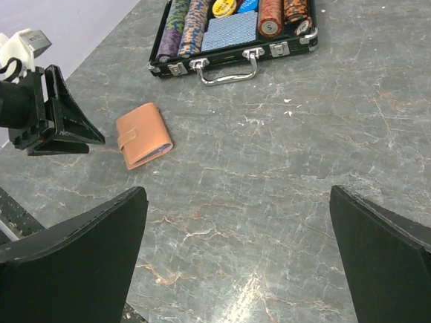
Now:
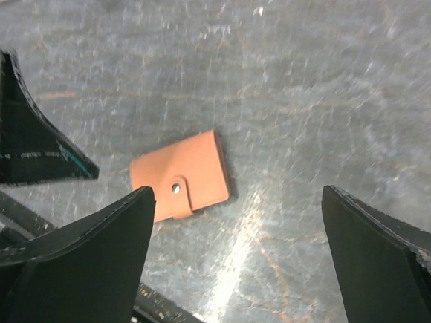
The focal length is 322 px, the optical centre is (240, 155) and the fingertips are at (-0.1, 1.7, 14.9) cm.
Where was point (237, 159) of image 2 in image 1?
[256, 226]
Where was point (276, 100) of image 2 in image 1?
[294, 183]
